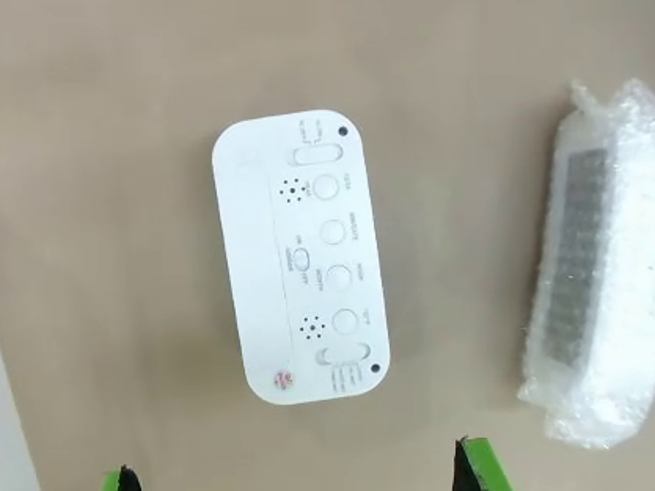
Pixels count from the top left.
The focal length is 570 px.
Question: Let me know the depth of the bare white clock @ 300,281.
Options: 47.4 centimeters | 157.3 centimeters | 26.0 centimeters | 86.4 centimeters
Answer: 26.0 centimeters

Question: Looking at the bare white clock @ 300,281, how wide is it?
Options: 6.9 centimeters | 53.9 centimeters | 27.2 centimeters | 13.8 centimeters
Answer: 6.9 centimeters

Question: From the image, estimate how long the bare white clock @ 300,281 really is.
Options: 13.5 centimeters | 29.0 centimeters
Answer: 13.5 centimeters

